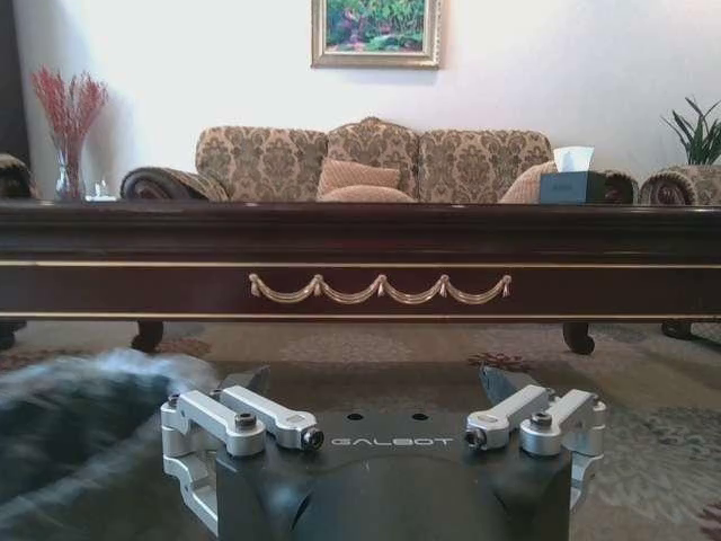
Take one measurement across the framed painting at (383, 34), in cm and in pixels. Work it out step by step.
Actual size ≈ 79.1 cm
Edge pixels: (312, 34), (439, 34)
Size in pixels = 439 - 312 = 127 px
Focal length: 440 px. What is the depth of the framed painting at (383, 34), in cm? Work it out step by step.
Distance = focal length * actual size / size in pixels = 440 * 79.1 / 127 = 274.0 cm
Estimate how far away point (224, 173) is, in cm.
252.6
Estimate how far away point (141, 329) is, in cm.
150.4
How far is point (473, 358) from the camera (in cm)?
148.8
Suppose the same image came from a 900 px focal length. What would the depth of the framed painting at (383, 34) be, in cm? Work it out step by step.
Distance = focal length * actual size / size in pixels = 900 * 79.1 / 127 = 560.6 cm
